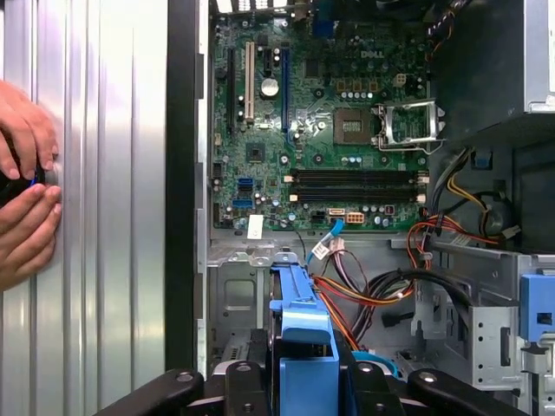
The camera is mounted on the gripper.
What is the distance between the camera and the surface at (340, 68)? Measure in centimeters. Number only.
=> 39.0
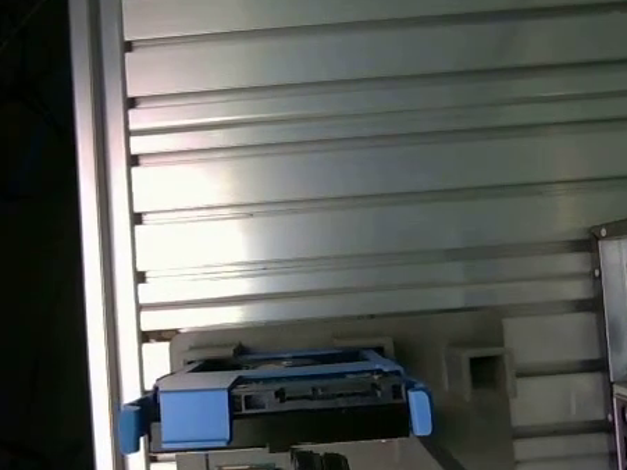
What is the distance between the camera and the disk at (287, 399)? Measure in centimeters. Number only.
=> 20.7
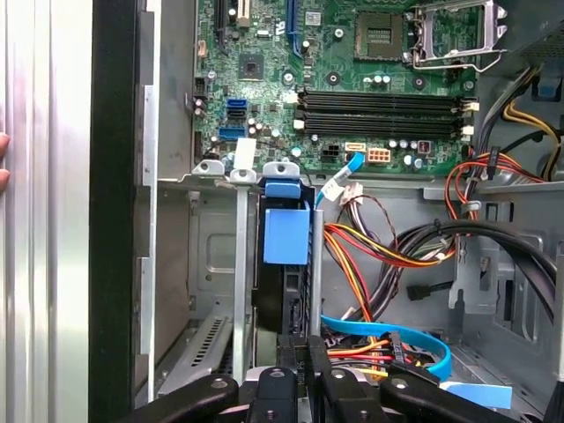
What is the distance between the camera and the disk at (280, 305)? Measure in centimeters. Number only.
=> 17.2
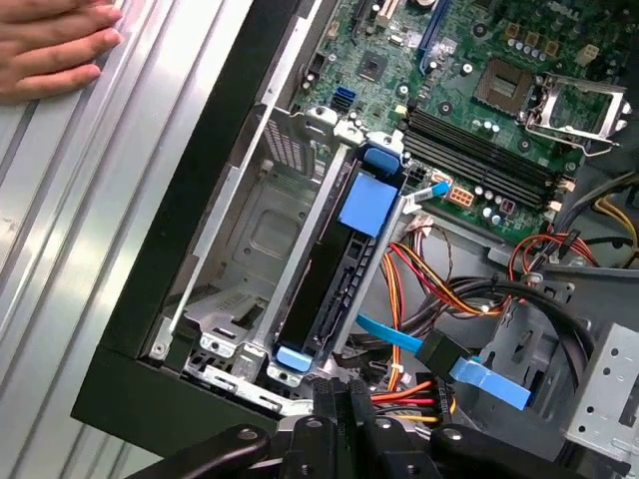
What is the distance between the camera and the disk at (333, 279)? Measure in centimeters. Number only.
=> 19.5
